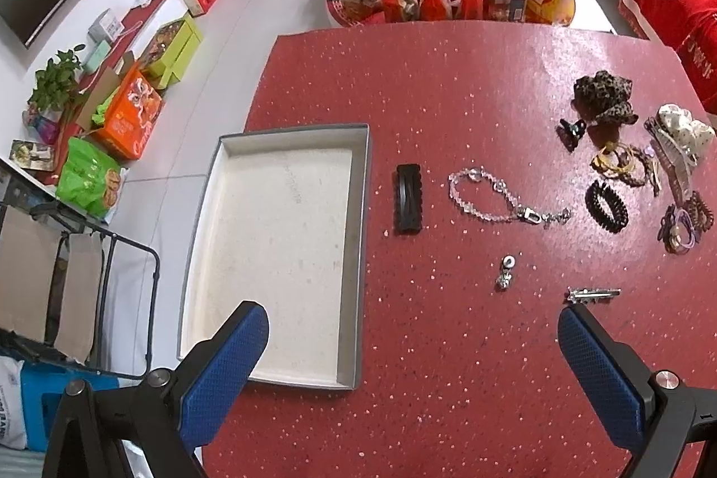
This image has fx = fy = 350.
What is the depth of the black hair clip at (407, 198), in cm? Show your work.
Real size: about 8.3 cm
Edge pixels: (407, 163), (407, 234)
Size in the image = 234 - 163 = 71 px
Distance from the camera = focal length * real size / size in the image = 350 * 8.3 / 71 = 40.9 cm
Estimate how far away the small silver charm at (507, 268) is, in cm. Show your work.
Real size: about 3.8 cm
Edge pixels: (501, 290), (511, 255)
Size in the image = sqrt((511 - 501)^2 + (290 - 255)^2) = 36 px
Distance from the camera = focal length * real size / size in the image = 350 * 3.8 / 36 = 36.9 cm
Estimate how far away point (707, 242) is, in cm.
33.5
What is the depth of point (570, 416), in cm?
27.8
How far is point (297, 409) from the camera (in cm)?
30.0
